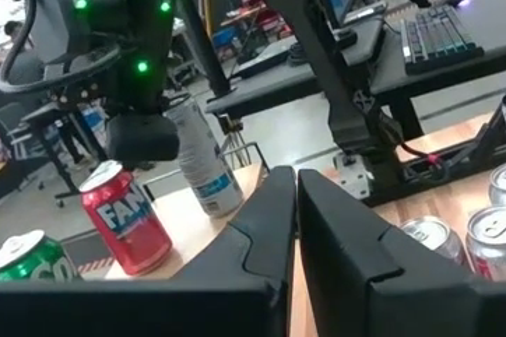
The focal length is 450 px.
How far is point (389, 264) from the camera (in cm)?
6.1
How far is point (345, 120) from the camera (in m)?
0.671
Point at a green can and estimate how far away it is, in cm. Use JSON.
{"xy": [31, 257], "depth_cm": 39.8}
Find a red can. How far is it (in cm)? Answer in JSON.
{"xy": [118, 207], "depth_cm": 51.2}
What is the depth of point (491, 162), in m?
0.667
